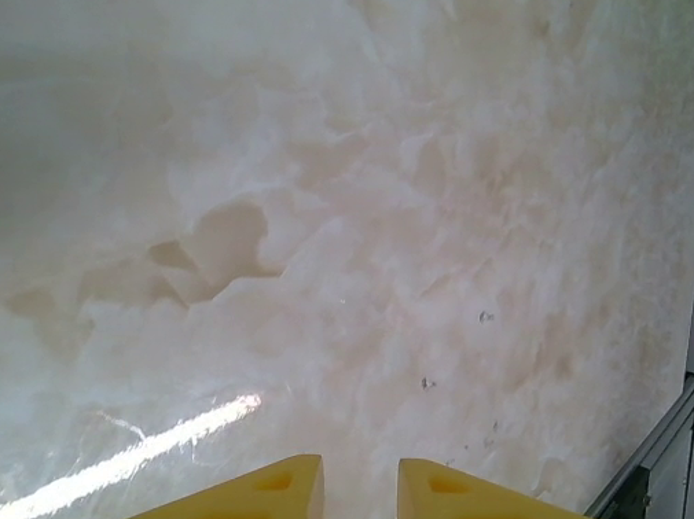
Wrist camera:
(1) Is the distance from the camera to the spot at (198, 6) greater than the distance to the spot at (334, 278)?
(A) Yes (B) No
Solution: B
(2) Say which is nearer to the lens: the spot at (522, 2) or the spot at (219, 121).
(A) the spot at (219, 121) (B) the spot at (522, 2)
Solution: A
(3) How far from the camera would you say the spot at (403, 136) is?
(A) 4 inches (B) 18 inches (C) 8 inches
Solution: C
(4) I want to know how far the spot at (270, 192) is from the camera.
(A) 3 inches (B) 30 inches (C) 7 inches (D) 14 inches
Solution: C
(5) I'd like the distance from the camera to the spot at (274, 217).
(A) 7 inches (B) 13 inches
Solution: A
